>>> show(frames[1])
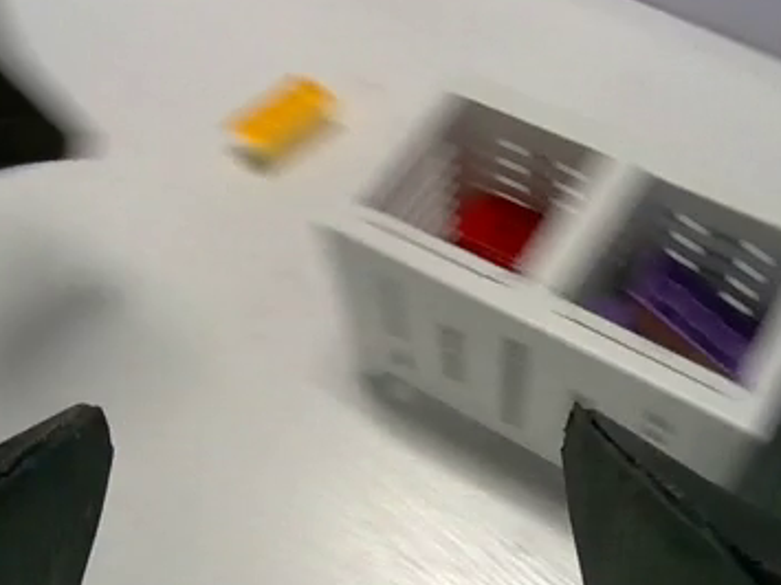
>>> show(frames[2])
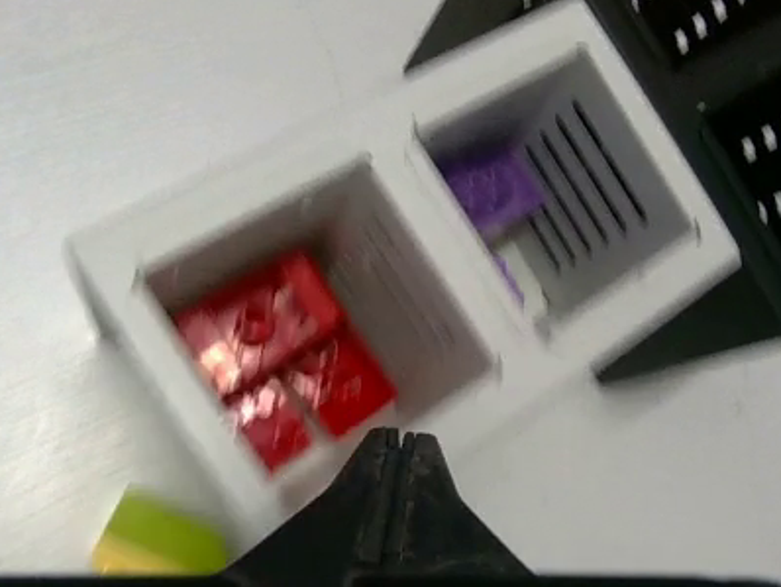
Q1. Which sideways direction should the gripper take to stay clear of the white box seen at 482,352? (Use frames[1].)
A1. Left.

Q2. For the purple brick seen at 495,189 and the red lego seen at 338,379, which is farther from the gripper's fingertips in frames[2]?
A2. The purple brick.

